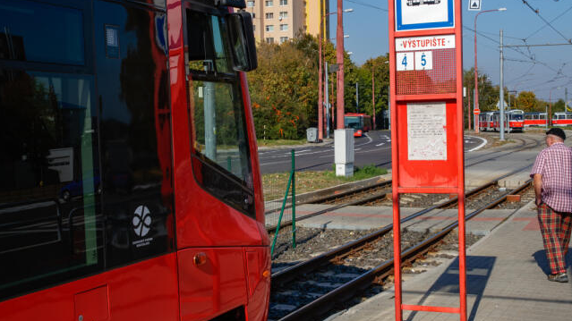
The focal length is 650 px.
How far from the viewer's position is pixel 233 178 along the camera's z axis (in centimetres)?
466

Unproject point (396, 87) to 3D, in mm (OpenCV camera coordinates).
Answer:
(955, -631, 5564)

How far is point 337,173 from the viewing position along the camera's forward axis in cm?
2128

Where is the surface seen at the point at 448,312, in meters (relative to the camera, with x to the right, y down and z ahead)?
(1.42, 1.33, 5.67)

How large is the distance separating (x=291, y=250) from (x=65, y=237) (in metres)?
7.08

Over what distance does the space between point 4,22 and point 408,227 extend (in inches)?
396

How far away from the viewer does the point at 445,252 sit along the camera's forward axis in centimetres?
990

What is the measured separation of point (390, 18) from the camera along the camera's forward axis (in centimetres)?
542

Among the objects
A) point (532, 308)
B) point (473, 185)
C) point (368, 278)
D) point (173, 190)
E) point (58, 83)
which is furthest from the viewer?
point (473, 185)

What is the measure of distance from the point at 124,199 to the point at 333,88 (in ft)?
229

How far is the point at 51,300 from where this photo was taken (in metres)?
3.20

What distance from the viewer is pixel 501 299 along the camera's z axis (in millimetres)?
6716

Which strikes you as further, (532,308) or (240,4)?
(532,308)

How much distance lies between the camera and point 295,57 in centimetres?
6625

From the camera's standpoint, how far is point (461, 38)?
5.19 m

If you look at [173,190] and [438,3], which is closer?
[173,190]

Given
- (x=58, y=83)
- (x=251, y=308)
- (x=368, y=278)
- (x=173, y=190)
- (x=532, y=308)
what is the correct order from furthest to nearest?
(x=368, y=278) → (x=532, y=308) → (x=251, y=308) → (x=173, y=190) → (x=58, y=83)

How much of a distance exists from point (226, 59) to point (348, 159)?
16.8 meters

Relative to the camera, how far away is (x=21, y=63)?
3155 millimetres

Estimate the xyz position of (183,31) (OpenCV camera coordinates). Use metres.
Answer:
(-0.64, -0.81, 4.12)

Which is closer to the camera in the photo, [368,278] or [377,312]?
[377,312]

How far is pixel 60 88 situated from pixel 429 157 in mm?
3280

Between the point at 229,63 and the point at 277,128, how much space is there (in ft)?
160
